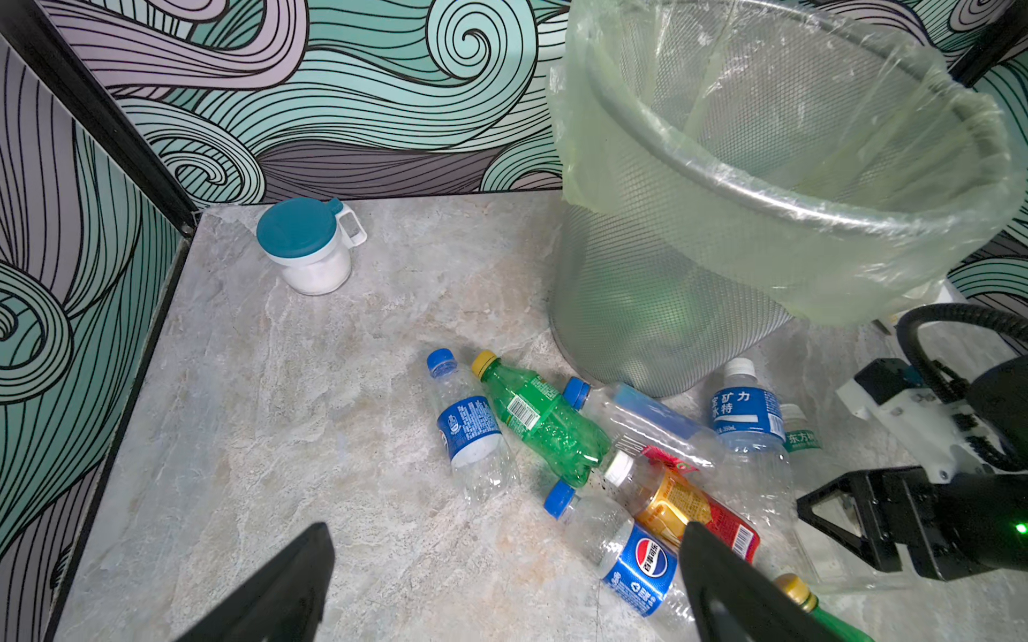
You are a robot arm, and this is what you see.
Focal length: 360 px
Operator: If this photo were printed on thin paper and held up to a light, would the green bottle at <554, 431> look to the right or left of the blue cap at <297, 223> when seen from the front?
Robot: Right.
Operator: If you flipped this picture across its vertical axis, on which side of the blue cap at <297, 223> would the green bottle at <554, 431> be: right or left?
Robot: Left.
